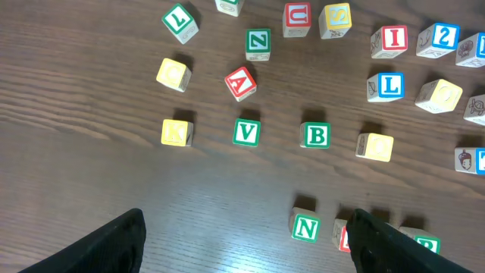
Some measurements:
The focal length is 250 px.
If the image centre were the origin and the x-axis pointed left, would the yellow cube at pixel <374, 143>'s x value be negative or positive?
negative
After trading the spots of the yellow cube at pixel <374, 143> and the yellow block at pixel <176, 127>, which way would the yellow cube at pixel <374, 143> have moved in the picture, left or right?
left
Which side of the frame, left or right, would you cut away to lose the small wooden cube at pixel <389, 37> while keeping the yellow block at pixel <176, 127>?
right
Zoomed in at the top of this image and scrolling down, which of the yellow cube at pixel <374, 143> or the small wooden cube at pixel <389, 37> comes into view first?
the small wooden cube
